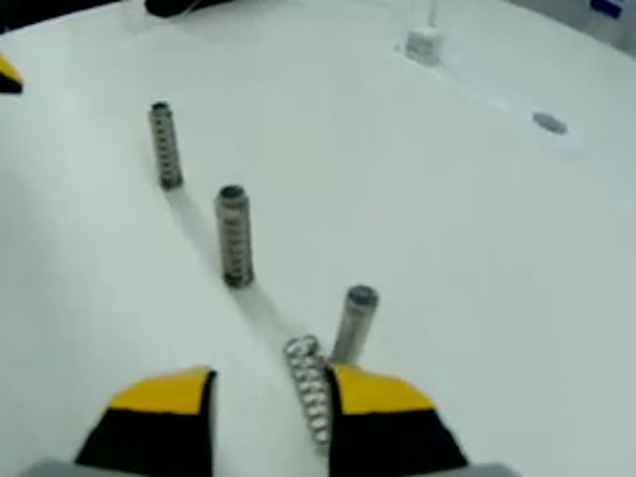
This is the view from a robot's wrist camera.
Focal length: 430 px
Need depth of the loose spring at x=310, y=387 from the camera. In centimetres, please. Number only. 17.1
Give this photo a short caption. Gripper working with springs and metal pins
Which of the bare pin at x=357, y=323 or the white table at x=588, y=280 is the shorter distance from the camera? bare pin
How far is the spot at x=475, y=461 from me, looking through this camera? In centimetres, please. Number only. 15.3
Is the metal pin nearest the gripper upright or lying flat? Upright
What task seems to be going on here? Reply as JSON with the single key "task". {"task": "putting springs onto upright metal pins"}
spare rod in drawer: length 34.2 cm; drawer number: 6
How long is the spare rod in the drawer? The spare rod in the drawer is 34.2 cm long.
